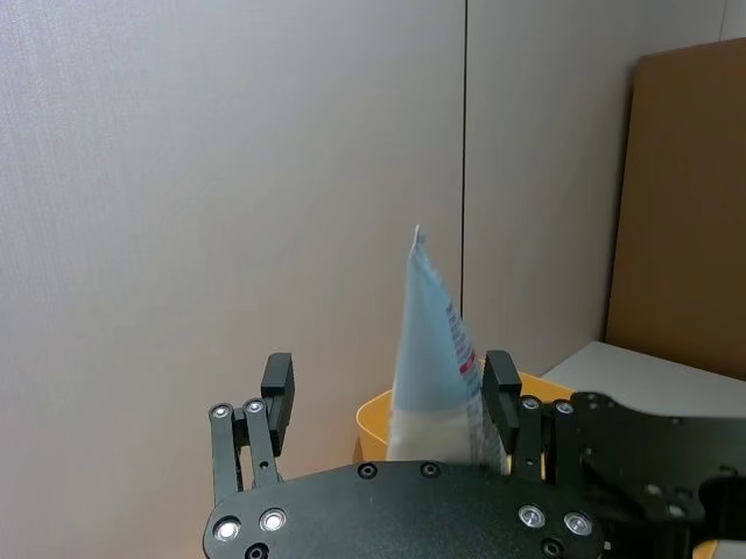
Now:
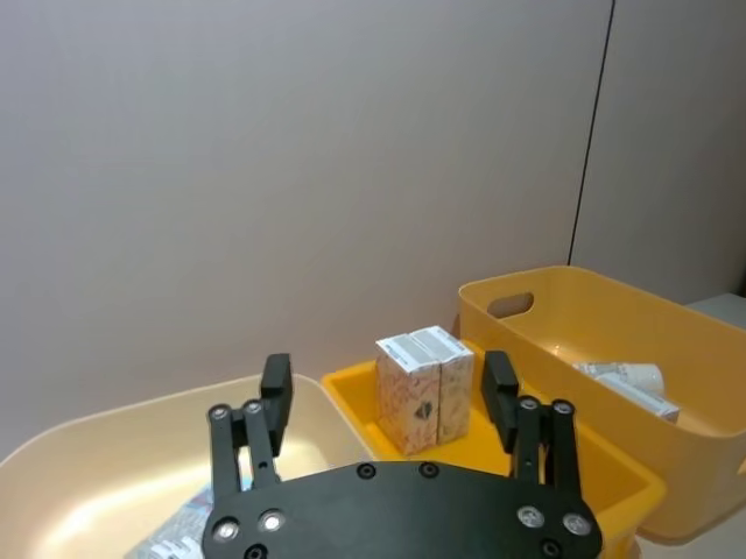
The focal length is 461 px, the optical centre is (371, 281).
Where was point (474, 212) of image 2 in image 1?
[360, 326]
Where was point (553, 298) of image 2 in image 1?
hidden
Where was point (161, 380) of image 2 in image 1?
out of view
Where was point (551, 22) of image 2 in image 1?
[411, 122]
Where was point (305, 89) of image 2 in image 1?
[133, 227]
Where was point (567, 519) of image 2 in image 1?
on the gripper
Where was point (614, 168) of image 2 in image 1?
[488, 252]
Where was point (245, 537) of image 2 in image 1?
on the gripper
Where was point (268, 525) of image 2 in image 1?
on the gripper
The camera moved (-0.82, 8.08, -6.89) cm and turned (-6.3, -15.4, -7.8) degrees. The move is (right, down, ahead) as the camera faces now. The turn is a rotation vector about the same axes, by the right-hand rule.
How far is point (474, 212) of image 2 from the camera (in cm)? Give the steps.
Match in image 1: (360, 326)
Lens distortion: small
With the camera's turn undone = (360, 326) rotated by (6.3, 15.4, 7.8) degrees = (483, 282)
Disparity in y = 282 - 212 = 70 px
Pixels from centre = 282 - 281 = 1 px
Depth = (focal length * move down - pixels from centre * move ahead) / disparity = (461 * 8.08 - 1 * (-6.89)) / 70 = (3724.88 - (-6.89)) / 70 = 3731.77 / 70 = 53.3 cm
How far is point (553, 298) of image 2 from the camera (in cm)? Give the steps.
Match in image 1: hidden, so can't triangulate
Estimated depth ~ 62.0 cm
